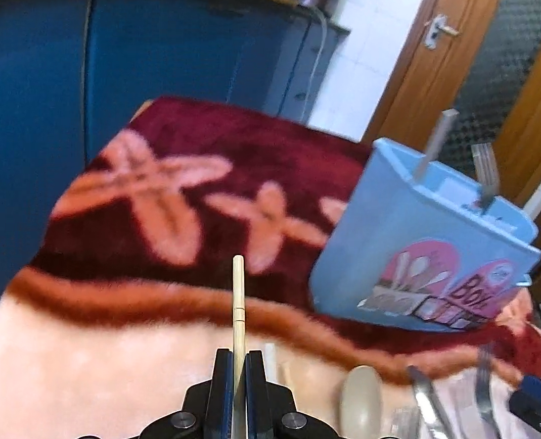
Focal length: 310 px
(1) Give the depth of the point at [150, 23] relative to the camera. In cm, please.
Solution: 49.8
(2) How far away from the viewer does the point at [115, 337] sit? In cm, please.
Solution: 14.1
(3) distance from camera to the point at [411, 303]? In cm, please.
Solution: 19.5
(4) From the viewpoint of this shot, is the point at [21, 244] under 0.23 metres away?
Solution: nope
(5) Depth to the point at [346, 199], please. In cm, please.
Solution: 32.3
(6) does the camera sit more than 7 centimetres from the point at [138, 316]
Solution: yep
